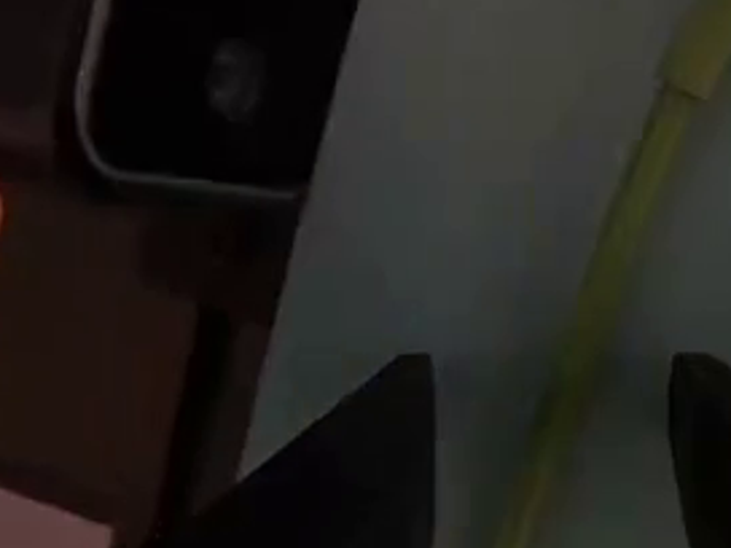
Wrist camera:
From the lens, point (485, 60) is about 10.6 centimetres away.
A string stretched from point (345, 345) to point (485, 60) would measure 4.1 centimetres.
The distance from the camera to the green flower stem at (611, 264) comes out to 10.3 centimetres.
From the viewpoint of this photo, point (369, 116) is 11.2 centimetres away.
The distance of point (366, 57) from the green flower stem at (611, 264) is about 4.0 centimetres.
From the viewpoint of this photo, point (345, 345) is 11.6 centimetres away.
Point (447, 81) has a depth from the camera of 10.8 centimetres.
